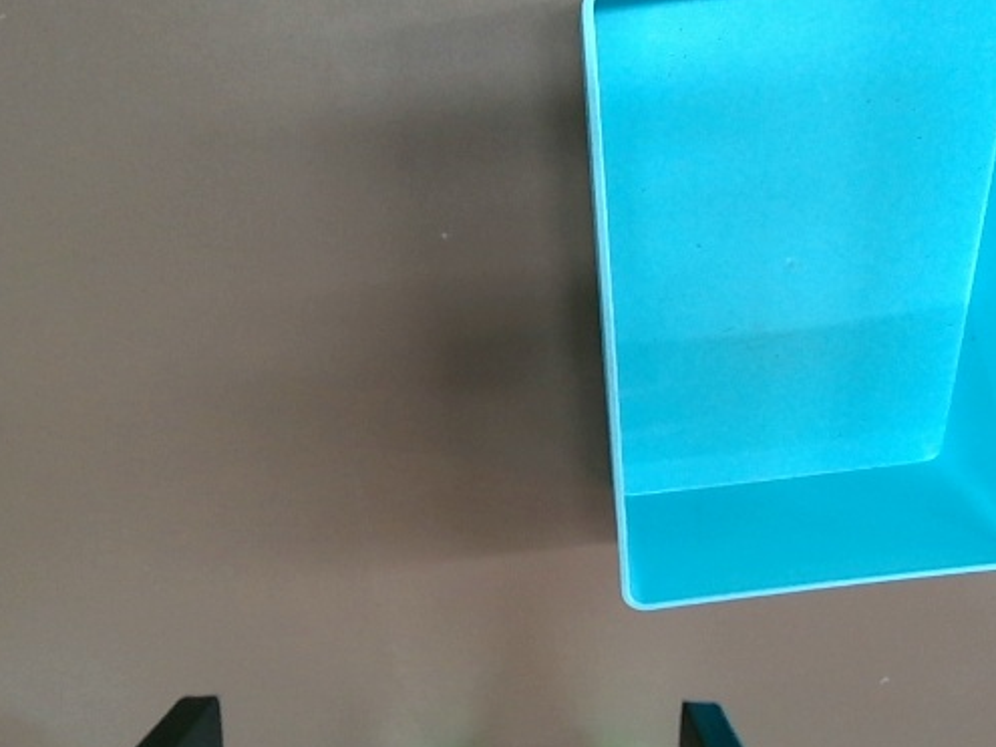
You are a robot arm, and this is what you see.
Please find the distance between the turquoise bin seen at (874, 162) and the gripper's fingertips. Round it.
Around 0.39 m, I'd say.
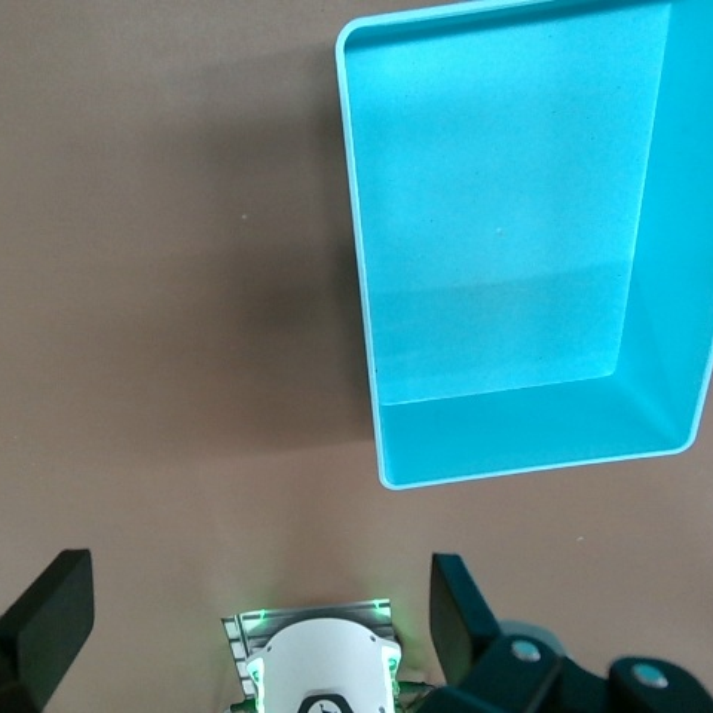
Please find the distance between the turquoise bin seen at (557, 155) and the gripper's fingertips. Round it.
Around 0.39 m, I'd say.
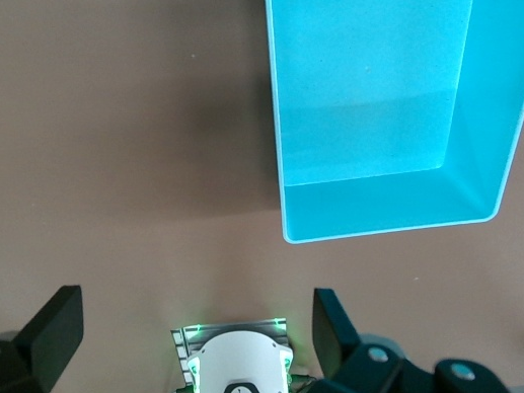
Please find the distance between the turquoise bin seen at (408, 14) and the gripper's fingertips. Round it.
Around 0.39 m, I'd say.
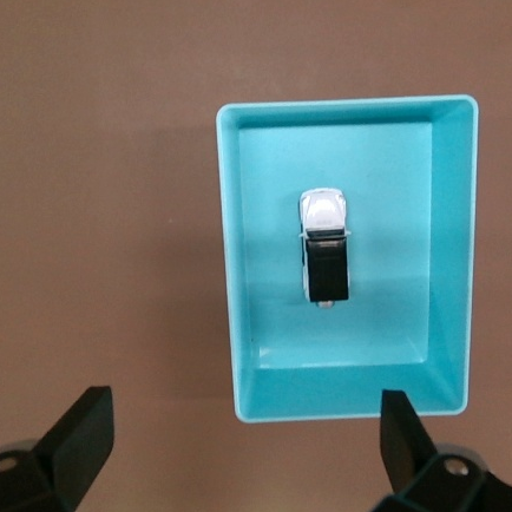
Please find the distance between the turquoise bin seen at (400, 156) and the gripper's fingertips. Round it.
Around 0.41 m, I'd say.
